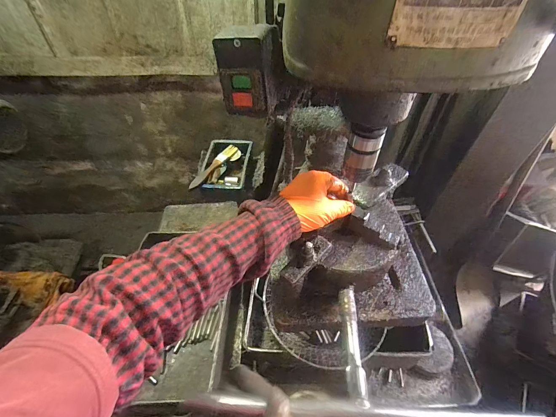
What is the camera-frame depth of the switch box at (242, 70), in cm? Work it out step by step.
Opposite edges: (245, 25), (246, 116)
True size parallel to the image plane ≈ 10.4 cm
Size in pixels = √((246 − 245)² + (116 − 25)²) = 91 px
Focal length ≈ 300 px
Distance = focal length × true size / size in pixels = 300 × 10.4 / 91 = 34.3 cm
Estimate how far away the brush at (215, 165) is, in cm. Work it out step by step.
Opposite edges: (188, 188), (240, 152)
True size parallel to the image plane ≈ 13.6 cm
Size in pixels = √((240 − 188)² + (188 − 152)²) = 63 px
Distance = focal length × true size / size in pixels = 300 × 13.6 / 63 = 64.8 cm
